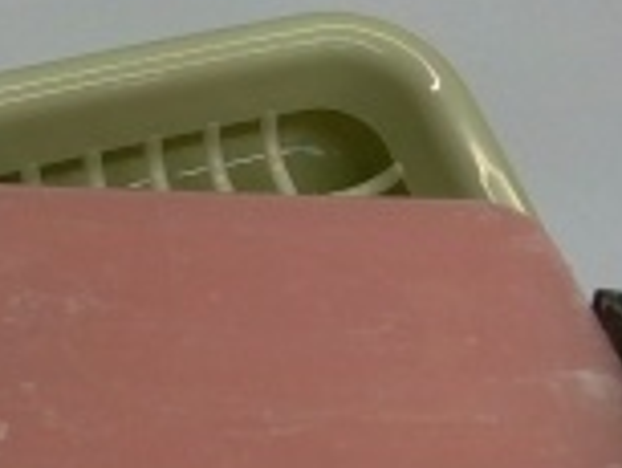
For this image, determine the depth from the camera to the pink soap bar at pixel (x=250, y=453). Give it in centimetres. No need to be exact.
7cm

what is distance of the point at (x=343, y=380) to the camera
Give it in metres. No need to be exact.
0.08m

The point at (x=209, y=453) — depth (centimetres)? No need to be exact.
7cm

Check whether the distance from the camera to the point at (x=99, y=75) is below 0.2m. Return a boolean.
true

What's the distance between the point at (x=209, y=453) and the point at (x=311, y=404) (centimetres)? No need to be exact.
1cm

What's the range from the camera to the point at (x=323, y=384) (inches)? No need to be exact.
3in

